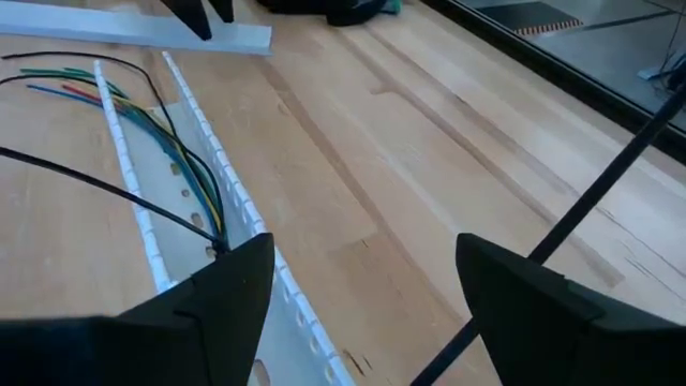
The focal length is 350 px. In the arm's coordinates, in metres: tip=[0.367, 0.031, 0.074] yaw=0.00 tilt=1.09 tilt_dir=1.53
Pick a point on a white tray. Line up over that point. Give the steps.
White tray: pixel (298, 357)
Where the gripper would land: (348, 349)
Gap right in the image ≈ -0.025 m
Gap up in the image ≈ -0.006 m
Image right, in the arm's axes = (cos(yaw), sin(yaw)) = (cos(0.00), sin(0.00)) = (1.000, 0.000)
Image up, in the arm's axes = (-sin(yaw), cos(yaw)) = (0.000, 1.000)
Move = gap right × image right + gap up × image up = -0.025 × (1.000, 0.000) + (-0.006) × (0.000, 1.000) = (-0.025, -0.006) m
Goal = tip + move = (0.367, 0.031) + (-0.025, -0.006) = (0.342, 0.025) m
Length of the move = √((-0.025)² + (-0.006)²) = 0.026 m
Lined up before the move (within 0.02 m)? 0.026 ≥ 0.02, so no
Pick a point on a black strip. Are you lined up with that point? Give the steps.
Black strip: pixel (558, 73)
Where the gripper would land: (348, 349)
Gap right in the image ≈ 0.249 m
Gap up in the image ≈ 0.319 m
Image right, in the arm's axes = (cos(yaw), sin(yaw)) = (cos(0.00), sin(0.00)) = (1.000, 0.000)
Image up, in the arm's axes = (-sin(yaw), cos(yaw)) = (0.000, 1.000)
Move = gap right × image right + gap up × image up = 0.249 × (1.000, 0.000) + 0.319 × (0.000, 1.000) = (0.249, 0.319) m
Goal = tip + move = (0.367, 0.031) + (0.249, 0.319) = (0.616, 0.350) m
Length of the move = √(0.249² + 0.319²) = 0.405 m
Lined up (within 0.02 m)? 0.405 ≥ 0.02, so no
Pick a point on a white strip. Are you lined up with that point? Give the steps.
White strip: pixel (29, 19)
Where the gripper would land: (348, 349)
Gap right in the image ≈ -0.316 m
Gap up in the image ≈ 0.291 m
Image right, in the arm's axes = (cos(yaw), sin(yaw)) = (cos(0.00), sin(0.00)) = (1.000, 0.000)
Image up, in the arm's axes = (-sin(yaw), cos(yaw)) = (0.000, 1.000)
Move = gap right × image right + gap up × image up = -0.316 × (1.000, 0.000) + 0.291 × (0.000, 1.000) = (-0.316, 0.291) m
Goal = tip + move = (0.367, 0.031) + (-0.316, 0.291) = (0.051, 0.322) m
Length of the move = √((-0.316)² + 0.291²) = 0.430 m
Lined up (within 0.02 m)? 0.430 ≥ 0.02, so no
